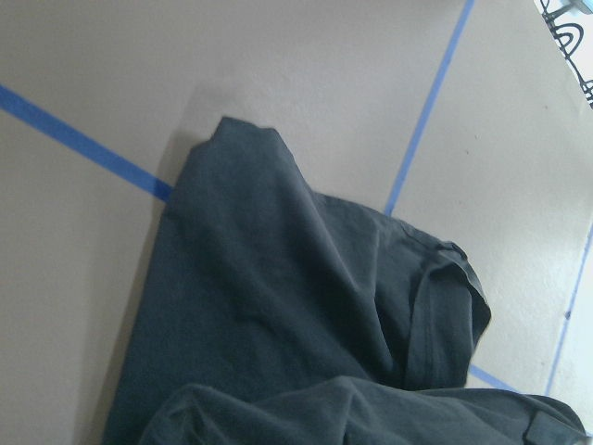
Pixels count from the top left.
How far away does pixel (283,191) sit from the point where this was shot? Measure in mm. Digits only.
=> 274
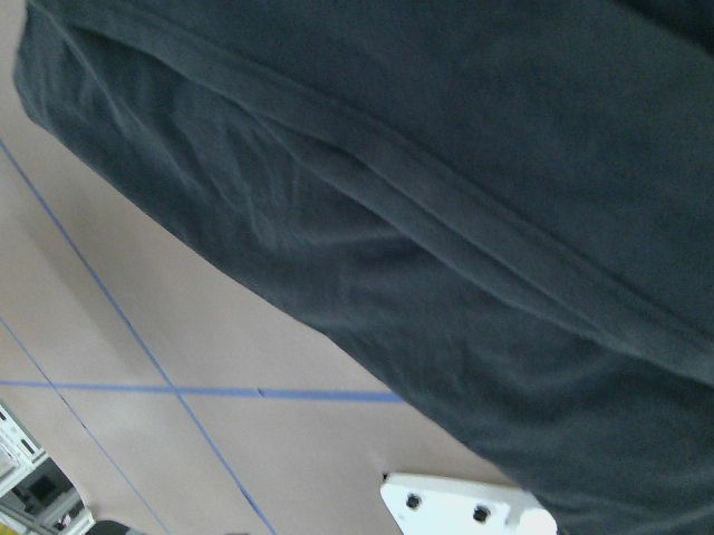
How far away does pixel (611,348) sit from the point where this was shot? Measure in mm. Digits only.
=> 254
